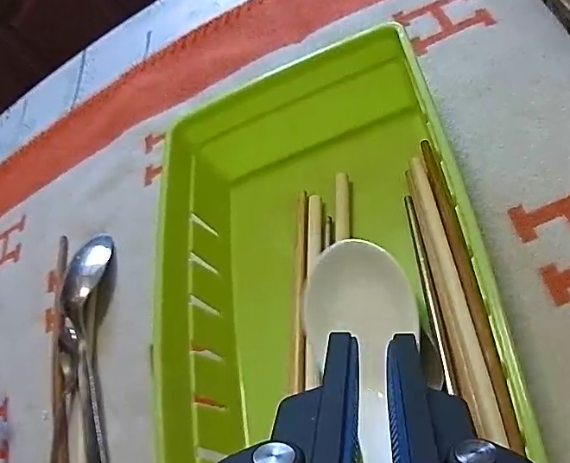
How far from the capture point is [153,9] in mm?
464

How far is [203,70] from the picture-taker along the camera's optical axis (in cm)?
34.6

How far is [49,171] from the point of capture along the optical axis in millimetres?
393

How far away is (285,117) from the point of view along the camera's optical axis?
0.796 ft

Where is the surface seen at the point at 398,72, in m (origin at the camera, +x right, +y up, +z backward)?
(0.049, 0.070, -0.223)

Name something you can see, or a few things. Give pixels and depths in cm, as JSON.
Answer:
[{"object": "green tray", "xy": [206, 181], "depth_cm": 25.2}, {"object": "white spoon", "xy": [364, 295], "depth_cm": 17.5}]

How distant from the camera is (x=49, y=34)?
950 millimetres

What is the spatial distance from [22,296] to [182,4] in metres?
0.28

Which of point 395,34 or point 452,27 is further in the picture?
point 452,27

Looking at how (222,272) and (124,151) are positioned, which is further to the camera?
(124,151)

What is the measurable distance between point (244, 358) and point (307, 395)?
0.404 feet

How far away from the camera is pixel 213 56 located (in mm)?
347

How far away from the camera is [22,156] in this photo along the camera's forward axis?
439 millimetres

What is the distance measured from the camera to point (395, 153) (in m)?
0.23

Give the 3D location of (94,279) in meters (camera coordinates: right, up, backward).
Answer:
(-0.107, -0.026, -0.281)

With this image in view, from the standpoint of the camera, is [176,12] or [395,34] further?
[176,12]

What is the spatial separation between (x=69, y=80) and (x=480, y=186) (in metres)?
0.42
